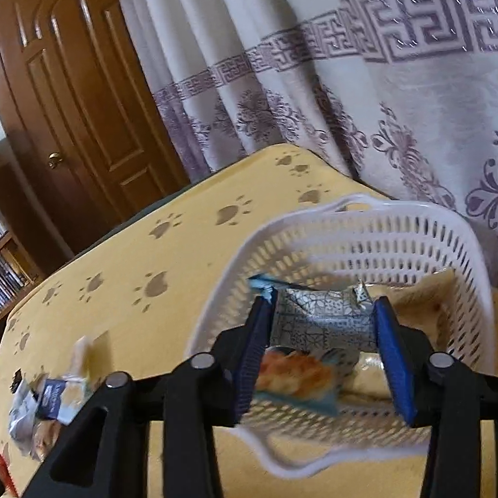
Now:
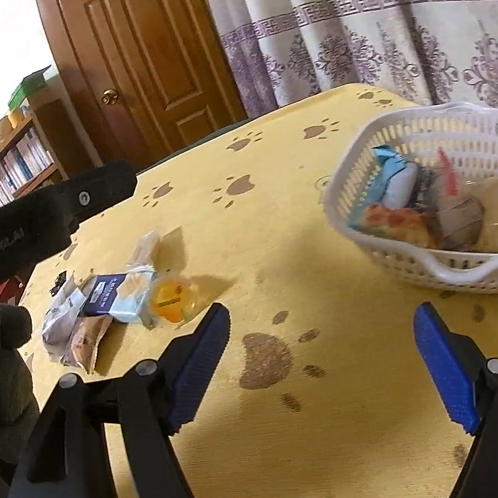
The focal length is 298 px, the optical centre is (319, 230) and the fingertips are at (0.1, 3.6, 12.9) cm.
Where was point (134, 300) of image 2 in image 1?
[74, 409]
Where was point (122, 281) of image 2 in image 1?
[63, 389]
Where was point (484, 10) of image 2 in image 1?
[375, 74]
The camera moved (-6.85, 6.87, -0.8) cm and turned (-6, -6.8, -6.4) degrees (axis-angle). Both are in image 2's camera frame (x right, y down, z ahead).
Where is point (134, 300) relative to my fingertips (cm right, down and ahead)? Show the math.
Same point in image 1: (74, 409)
Lens distortion: too large to triangulate
Depth by eye ≈ 23.5 cm
Right of the camera ≈ -17.3 cm
Down from the camera ≈ 6.5 cm
Offset = (right, down, depth) − fingertips = (-17.3, 6.5, 23.5) − (0.1, 3.6, 12.9) = (-17.4, 2.9, 10.6) cm
Would the fingertips close on that exact spot? no
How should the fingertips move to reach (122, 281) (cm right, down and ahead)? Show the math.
Same point in image 1: (63, 389)
Lens distortion: too large to triangulate
Depth by eye ≈ 26.0 cm
Right of the camera ≈ -20.7 cm
Down from the camera ≈ 5.4 cm
Offset = (right, down, depth) − fingertips = (-20.7, 5.4, 26.0) − (0.1, 3.6, 12.9) = (-20.8, 1.8, 13.1) cm
Would the fingertips close on that exact spot? no
